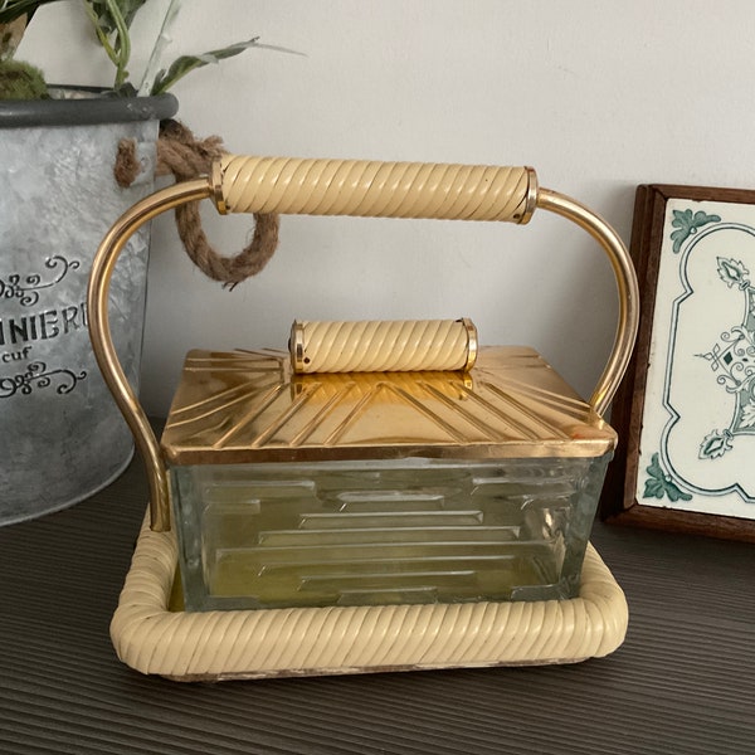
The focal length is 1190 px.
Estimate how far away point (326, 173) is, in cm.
36.8
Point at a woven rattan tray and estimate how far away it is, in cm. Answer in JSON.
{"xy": [352, 631], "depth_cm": 36.5}
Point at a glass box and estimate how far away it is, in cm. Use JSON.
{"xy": [381, 483], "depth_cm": 37.4}
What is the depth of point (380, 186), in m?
0.371
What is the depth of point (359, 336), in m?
0.399
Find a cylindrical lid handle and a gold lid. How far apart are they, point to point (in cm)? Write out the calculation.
Cylindrical lid handle: pixel (383, 346), depth ≈ 39.9 cm
Gold lid: pixel (378, 410), depth ≈ 37.4 cm
Offset across the image ≈ 2.1 cm
Depth offset = 39.9 − 37.4 = 2.5 cm
Total distance = √(offset across the image² + depth offset²) = √(2.1² + 2.5²) = 3.3 cm
